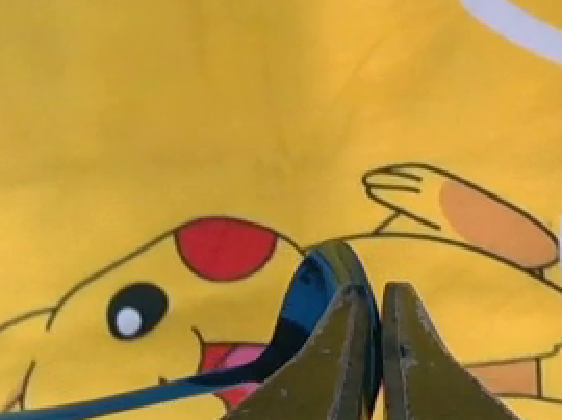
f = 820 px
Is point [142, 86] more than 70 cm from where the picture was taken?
no
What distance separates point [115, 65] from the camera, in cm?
~30.9 cm
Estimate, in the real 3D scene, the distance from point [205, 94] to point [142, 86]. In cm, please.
~2.4 cm
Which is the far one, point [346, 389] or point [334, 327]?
point [334, 327]
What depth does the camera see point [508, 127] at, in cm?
~28.6 cm
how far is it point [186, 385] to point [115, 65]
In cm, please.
~12.9 cm
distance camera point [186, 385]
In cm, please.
~33.8 cm
